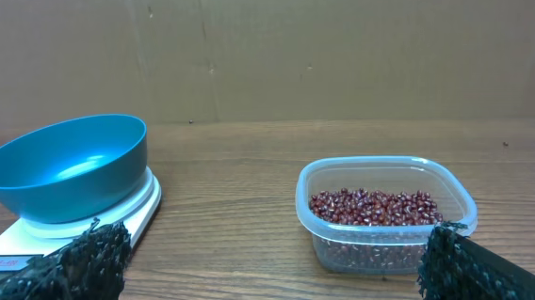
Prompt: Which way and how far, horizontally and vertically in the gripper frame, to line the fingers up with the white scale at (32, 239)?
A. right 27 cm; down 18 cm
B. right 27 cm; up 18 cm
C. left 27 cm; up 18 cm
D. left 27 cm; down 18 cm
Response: D

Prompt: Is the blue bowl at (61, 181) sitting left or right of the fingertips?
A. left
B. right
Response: A

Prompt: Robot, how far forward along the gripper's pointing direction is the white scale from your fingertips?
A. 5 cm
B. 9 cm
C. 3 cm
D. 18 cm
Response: D

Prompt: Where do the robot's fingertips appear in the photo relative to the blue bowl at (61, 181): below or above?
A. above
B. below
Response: B

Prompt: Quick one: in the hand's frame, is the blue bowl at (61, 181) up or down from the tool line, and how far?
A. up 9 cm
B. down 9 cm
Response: B

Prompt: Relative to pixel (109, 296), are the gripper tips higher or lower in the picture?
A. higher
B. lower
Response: A

